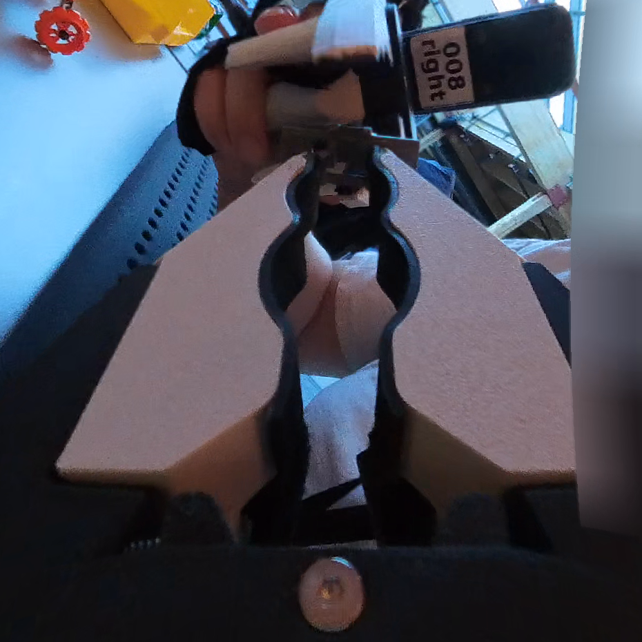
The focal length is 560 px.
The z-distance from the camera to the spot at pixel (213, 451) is 72 mm.
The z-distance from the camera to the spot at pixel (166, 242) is 375 mm.
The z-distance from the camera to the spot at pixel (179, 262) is 97 mm.
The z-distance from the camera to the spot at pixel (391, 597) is 56 mm.
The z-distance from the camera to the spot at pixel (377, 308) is 465 mm.
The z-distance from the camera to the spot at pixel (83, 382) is 80 mm.
